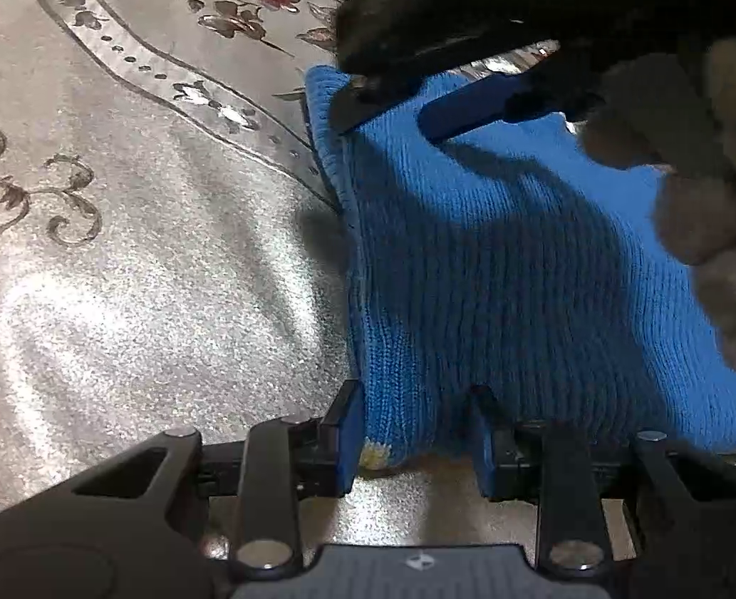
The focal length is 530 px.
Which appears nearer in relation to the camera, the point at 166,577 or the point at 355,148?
the point at 166,577

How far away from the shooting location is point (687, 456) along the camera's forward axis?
0.08 meters

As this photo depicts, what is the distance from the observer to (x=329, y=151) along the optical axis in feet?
0.65

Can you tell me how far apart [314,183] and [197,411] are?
0.351 feet

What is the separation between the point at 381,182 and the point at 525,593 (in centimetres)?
15.6

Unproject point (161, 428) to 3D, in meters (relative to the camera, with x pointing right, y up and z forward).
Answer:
(-0.056, -0.035, 0.133)

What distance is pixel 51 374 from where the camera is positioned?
4.91 inches

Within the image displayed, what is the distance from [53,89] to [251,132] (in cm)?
8.9

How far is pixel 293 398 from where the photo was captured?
6.15 inches

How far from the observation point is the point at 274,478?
0.270 ft

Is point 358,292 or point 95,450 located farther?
point 358,292

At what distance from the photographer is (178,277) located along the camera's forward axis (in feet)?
0.52

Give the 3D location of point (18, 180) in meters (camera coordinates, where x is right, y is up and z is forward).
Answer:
(-0.118, 0.038, 0.147)

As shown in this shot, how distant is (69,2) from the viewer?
21.3 centimetres

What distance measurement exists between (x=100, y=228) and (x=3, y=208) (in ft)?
0.12

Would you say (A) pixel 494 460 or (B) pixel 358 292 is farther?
(B) pixel 358 292

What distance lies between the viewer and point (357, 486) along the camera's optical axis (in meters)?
0.15
